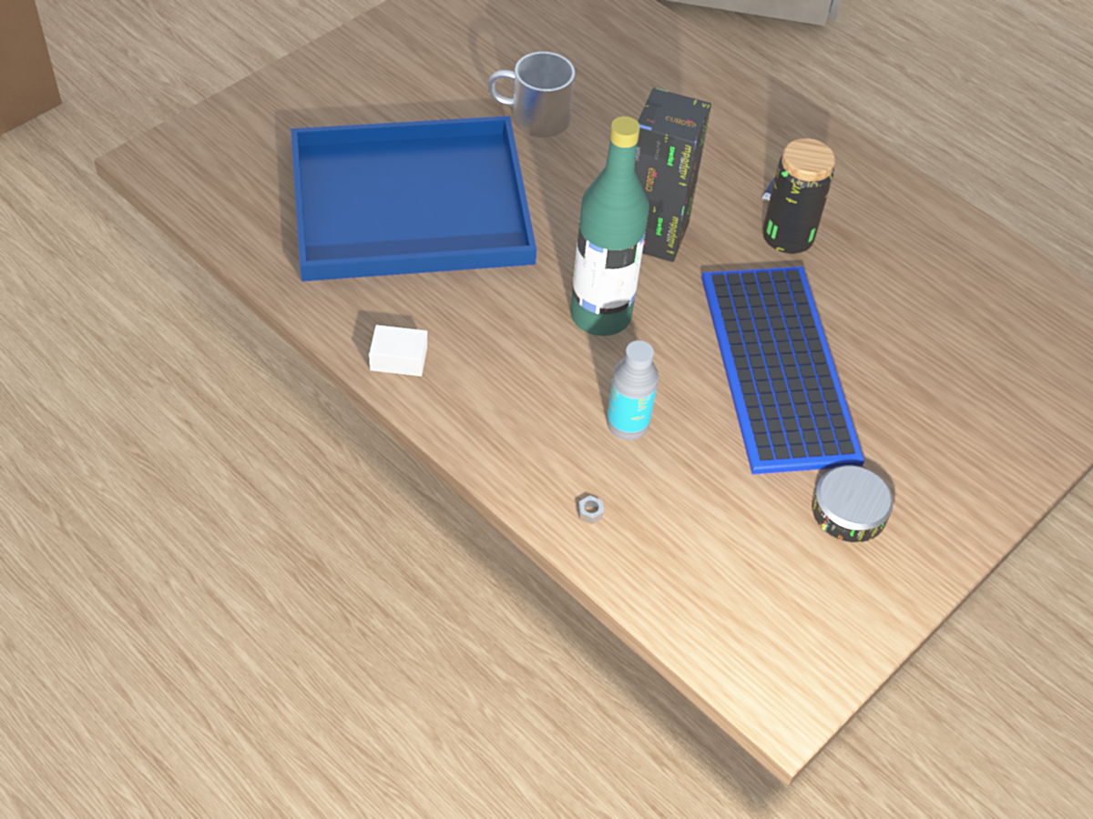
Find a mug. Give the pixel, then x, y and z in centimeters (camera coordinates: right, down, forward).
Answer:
(539,94), at (-0.9, -41.3, 192.8)

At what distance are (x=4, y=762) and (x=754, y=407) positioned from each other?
3.884 feet

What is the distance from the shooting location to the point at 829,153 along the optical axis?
1.789 m

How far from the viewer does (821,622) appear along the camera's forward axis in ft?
5.104

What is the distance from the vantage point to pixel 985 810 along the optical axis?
211.8 centimetres

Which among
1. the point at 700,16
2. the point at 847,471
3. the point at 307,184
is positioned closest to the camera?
the point at 847,471

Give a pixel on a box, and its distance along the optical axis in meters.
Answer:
(669, 166), 1.740 meters

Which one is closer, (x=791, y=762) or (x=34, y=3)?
(x=791, y=762)

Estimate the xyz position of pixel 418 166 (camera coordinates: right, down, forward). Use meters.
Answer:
(-0.168, -0.320, 1.935)

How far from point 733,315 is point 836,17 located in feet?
5.390

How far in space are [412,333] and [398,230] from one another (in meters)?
0.197

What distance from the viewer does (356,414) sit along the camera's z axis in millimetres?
2484

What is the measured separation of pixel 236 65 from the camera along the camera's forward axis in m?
3.003

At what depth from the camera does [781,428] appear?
66.48 inches

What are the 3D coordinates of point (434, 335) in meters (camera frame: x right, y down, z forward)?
(-0.134, -0.089, 1.765)

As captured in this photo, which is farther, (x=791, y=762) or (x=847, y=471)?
(x=847, y=471)

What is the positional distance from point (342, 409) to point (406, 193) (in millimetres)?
669

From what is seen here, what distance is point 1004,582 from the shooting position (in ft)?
7.722

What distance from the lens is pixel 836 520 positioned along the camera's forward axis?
1.596 meters
